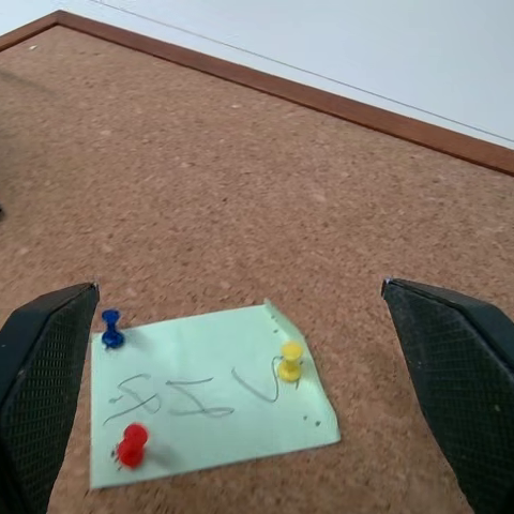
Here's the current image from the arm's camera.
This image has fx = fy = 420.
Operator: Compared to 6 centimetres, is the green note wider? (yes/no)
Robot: no
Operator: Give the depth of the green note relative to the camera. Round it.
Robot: 13 centimetres
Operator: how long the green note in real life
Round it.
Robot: 7 centimetres
